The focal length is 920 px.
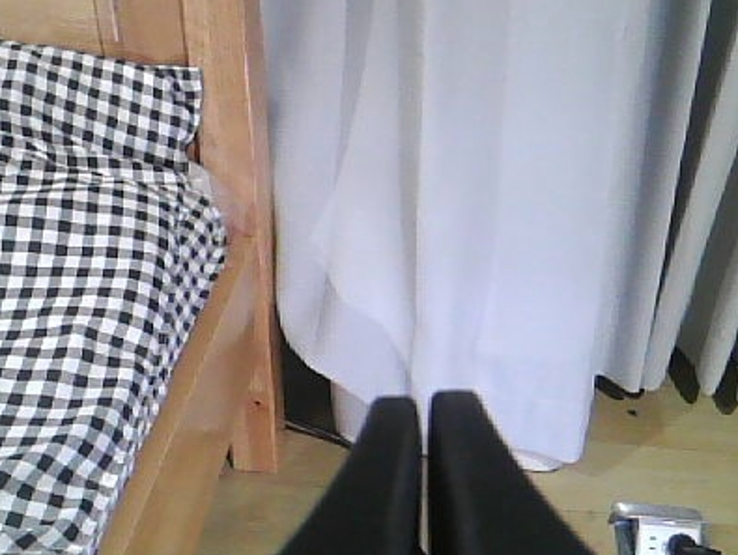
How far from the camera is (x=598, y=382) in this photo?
1.443 m

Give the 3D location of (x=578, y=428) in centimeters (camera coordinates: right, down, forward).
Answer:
(27.7, 20.0, 122.1)

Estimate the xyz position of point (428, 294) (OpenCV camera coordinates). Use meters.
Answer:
(0.071, 0.020, 1.089)

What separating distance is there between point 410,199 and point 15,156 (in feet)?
1.341

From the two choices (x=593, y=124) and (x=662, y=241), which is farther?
(x=662, y=241)

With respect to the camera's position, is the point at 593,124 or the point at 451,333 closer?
the point at 593,124

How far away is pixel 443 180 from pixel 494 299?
0.610 feet

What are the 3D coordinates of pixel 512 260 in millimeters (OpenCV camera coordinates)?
(173, -20, 1098)

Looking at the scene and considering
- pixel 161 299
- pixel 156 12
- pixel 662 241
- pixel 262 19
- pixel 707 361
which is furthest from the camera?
pixel 707 361

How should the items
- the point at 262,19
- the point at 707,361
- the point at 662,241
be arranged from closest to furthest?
1. the point at 262,19
2. the point at 662,241
3. the point at 707,361

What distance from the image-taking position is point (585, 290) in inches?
43.65

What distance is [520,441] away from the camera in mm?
1234

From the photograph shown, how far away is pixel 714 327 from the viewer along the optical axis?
1.317 meters

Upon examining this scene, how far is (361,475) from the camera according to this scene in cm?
9.6

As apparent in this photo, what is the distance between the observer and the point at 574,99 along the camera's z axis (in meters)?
0.991

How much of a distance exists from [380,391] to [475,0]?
1.613ft

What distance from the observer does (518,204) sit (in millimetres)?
1062

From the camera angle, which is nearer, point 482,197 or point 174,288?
point 174,288

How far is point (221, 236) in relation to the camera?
96.6cm

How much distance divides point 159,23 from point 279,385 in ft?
1.670

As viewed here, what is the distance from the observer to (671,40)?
41.30 inches

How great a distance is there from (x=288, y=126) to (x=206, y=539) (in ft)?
1.782

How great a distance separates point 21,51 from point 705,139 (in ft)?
2.576
